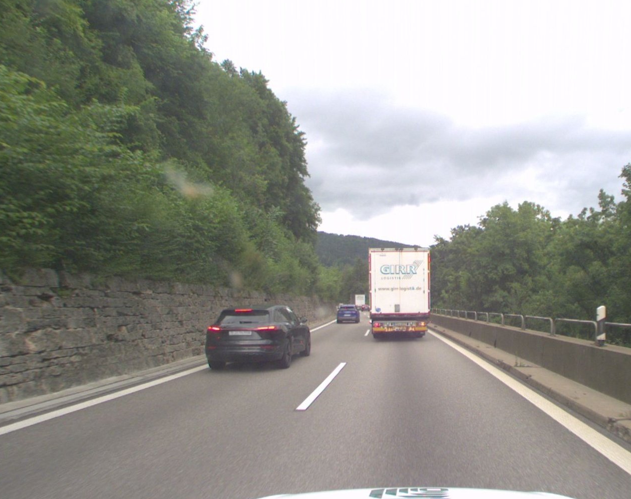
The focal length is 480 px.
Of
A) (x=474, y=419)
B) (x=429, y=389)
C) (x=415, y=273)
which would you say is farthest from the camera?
(x=415, y=273)

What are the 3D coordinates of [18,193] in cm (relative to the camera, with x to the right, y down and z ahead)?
(-546, -96, 1058)

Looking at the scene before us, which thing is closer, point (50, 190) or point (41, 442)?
point (41, 442)

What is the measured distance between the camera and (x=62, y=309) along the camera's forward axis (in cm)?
1030

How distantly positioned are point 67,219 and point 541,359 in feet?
34.8

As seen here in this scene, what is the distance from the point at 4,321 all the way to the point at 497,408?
7999mm

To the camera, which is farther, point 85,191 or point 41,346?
point 85,191

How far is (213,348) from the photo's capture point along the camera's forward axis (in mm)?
10923

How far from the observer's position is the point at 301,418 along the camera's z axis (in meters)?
6.57

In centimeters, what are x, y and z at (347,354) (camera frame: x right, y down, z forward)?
(114, 335, 1537)

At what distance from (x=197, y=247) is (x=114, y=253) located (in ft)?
13.3

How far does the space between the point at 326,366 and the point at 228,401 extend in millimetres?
4562

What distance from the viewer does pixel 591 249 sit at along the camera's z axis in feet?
67.1

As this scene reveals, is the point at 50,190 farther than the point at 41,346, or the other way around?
the point at 50,190

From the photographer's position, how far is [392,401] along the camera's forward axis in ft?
24.4

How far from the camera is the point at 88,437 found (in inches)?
245

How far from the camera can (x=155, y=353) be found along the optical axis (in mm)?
12995

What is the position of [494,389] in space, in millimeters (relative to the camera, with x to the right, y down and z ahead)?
(3207, 2452, 7971)

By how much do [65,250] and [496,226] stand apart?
32974 millimetres

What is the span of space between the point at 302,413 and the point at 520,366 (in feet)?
18.3

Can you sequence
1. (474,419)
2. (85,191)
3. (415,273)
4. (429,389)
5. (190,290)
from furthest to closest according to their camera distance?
1. (415,273)
2. (190,290)
3. (85,191)
4. (429,389)
5. (474,419)

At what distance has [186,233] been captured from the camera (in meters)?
16.1

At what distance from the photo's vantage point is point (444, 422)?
591 cm
